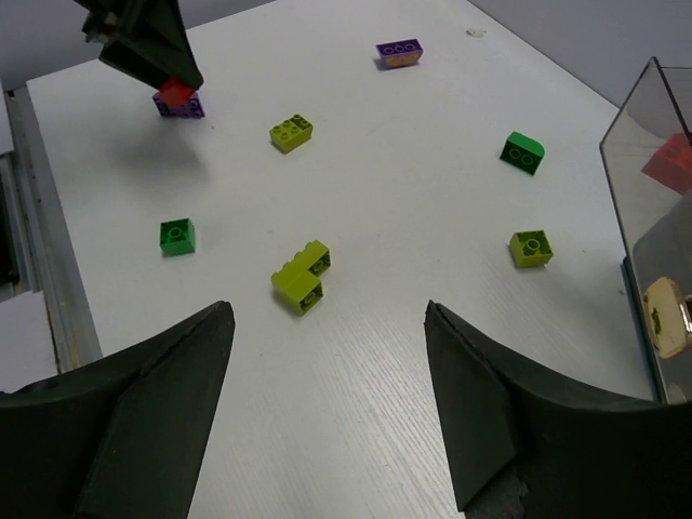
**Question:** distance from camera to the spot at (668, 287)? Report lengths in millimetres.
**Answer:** about 208 mm

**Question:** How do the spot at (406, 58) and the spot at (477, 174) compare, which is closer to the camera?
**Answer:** the spot at (477, 174)

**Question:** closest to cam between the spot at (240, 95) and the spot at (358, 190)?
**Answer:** the spot at (358, 190)

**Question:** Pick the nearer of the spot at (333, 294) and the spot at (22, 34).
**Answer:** the spot at (333, 294)

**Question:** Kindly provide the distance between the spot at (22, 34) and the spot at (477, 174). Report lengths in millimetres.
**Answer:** about 692 mm

